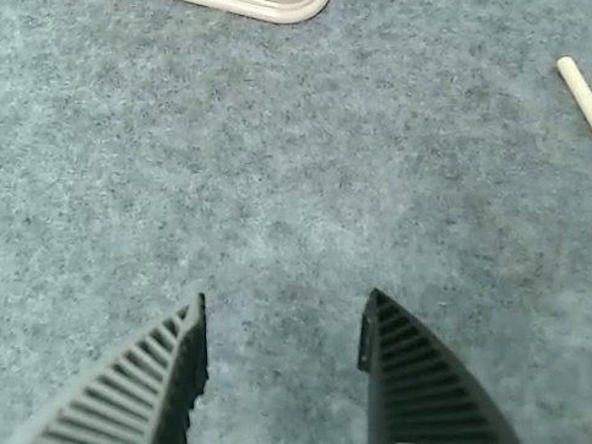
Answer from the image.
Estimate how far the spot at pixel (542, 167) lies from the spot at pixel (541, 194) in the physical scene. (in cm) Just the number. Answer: 1.1
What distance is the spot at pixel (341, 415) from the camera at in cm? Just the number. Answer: 17.3
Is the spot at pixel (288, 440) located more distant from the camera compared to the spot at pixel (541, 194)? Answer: Nope
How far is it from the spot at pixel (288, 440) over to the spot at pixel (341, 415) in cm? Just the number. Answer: 1.8
